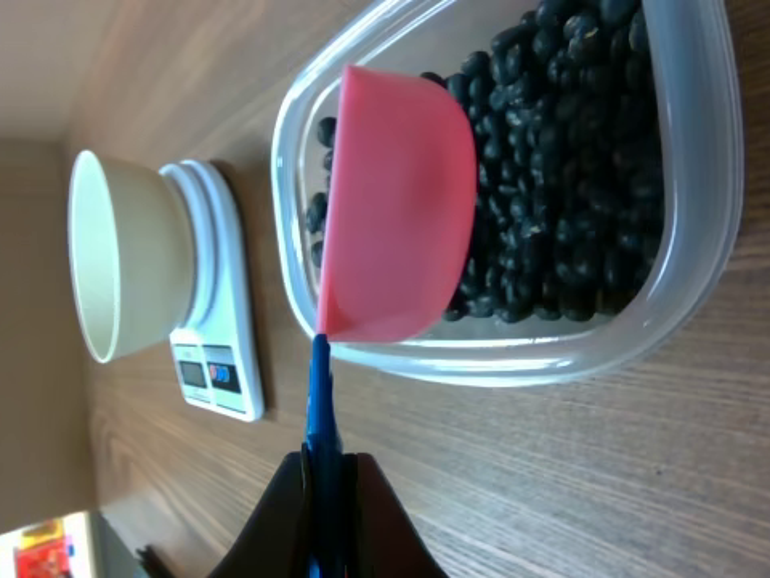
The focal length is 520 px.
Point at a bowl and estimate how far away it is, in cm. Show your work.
Position in the image: (130, 225)
Edge pixels: (127, 163), (137, 351)
Apparent span = √((137 − 127)² + (351 − 163)²) = 188 px
Physical span ≈ 13.9 cm
Depth = focal length × physical span / apparent span = 520 × 13.9 / 188 = 38.4 cm
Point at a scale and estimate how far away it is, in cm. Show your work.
Position in the image: (212, 339)
Edge pixels: (189, 160), (221, 413)
Apparent span = √((221 − 189)² + (413 − 160)²) = 255 px
Physical span ≈ 21.6 cm
Depth = focal length × physical span / apparent span = 520 × 21.6 / 255 = 44.0 cm
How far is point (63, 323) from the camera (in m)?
1.073
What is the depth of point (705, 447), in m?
0.166
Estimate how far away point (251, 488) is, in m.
0.454
